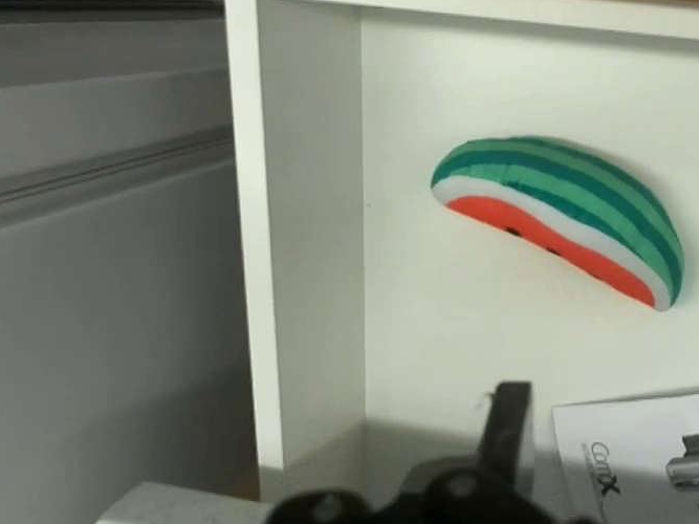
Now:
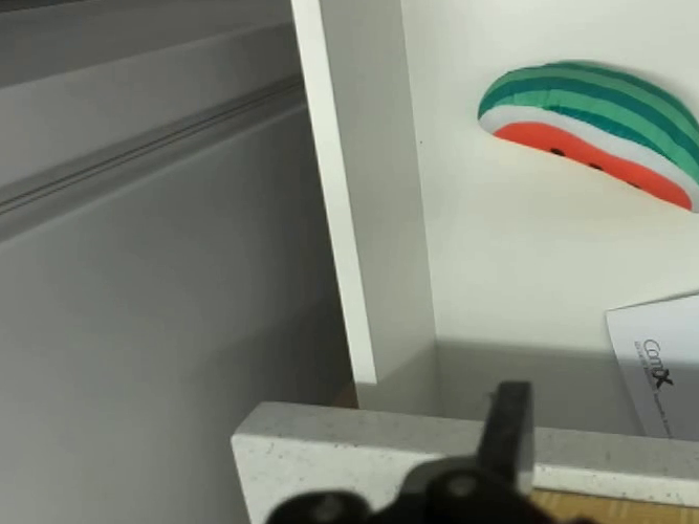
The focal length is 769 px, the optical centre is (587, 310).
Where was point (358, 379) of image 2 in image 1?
[263, 462]
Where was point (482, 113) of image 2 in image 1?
[436, 182]
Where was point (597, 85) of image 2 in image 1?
[563, 165]
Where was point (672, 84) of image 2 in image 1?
[644, 172]
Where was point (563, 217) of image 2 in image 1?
[515, 300]
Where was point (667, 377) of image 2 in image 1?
[614, 485]
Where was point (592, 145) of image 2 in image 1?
[551, 228]
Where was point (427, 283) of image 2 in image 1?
[360, 357]
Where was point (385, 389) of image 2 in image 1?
[294, 475]
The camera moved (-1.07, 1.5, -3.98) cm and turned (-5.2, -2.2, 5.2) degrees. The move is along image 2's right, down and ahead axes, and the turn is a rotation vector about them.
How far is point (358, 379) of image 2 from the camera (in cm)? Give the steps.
Same point in image 1: (263, 462)
Lens distortion: small
Without the rotation = (263, 462) rotated by (5.2, 2.2, -5.2) degrees = (313, 415)
Disparity in x = 313 − 358 = -45 px
Pixels from centre = 313 − 587 = -274 px
Depth = (focal length × move right − pixels from centre × move ahead) ÷ disparity = (769 × (-1.07) − (-274) × (-3.98)) ÷ (-45) = (-822.83 − 1090.52) ÷ (-45) = -1913.35 ÷ (-45) = 42.5 cm
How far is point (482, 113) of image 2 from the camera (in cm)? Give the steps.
Same point in image 1: (436, 182)
Lens distortion: small
Without the rotation = (436, 182) rotated by (5.2, 2.2, -5.2) degrees = (450, 123)
Disparity in x = 450 − 482 = -32 px
Pixels from centre = 450 − 587 = -137 px
Depth = (focal length × move right − pixels from centre × move ahead) ÷ disparity = (769 × (-1.07) − (-137) × (-3.98)) ÷ (-32) = (-822.83 − 545.26) ÷ (-32) = -1368.09 ÷ (-32) = 42.8 cm
